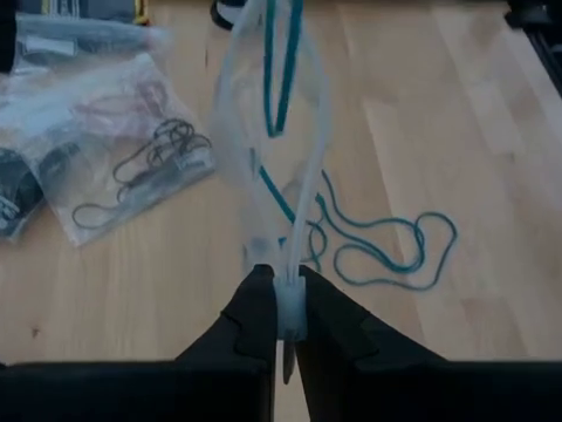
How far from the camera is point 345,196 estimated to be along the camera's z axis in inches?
14.65

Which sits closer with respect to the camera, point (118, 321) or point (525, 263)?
point (118, 321)

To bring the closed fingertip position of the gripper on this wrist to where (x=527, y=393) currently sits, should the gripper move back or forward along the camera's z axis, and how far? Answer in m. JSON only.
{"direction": "back", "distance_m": 0.072}

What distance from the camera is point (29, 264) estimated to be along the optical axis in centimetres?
29.9

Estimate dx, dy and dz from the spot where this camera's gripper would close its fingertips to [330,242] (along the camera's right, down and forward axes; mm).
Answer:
(43, 8, 238)

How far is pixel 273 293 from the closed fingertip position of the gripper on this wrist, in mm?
26

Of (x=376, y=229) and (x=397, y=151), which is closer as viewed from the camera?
(x=376, y=229)

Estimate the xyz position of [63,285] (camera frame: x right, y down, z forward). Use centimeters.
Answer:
(-17.8, 6.1, 29.6)

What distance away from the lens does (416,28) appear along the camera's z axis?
50.1 centimetres

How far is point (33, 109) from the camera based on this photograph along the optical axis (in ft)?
1.103

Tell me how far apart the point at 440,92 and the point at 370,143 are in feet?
0.404

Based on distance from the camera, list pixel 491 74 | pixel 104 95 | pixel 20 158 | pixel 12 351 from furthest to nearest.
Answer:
pixel 491 74
pixel 104 95
pixel 20 158
pixel 12 351

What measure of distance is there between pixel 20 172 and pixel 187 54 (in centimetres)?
22.5

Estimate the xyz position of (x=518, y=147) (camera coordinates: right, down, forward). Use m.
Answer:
(0.257, -0.069, 0.431)

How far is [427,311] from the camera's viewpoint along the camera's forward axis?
33.1cm

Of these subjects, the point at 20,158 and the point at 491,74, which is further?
the point at 491,74

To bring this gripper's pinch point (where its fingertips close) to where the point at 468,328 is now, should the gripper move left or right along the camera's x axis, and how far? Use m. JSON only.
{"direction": "right", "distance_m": 0.156}

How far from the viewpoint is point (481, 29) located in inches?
20.35

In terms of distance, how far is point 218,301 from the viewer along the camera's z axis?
30.9 cm

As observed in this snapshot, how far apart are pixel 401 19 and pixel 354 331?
0.534m

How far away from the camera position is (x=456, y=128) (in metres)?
0.431

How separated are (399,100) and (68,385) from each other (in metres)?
0.456

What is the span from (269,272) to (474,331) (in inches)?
11.69

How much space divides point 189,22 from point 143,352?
377 mm

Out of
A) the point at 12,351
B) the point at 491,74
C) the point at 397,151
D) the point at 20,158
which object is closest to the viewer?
the point at 12,351

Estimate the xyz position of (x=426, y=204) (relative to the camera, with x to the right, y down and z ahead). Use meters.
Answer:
(0.141, -0.006, 0.380)

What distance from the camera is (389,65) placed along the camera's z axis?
46.3cm
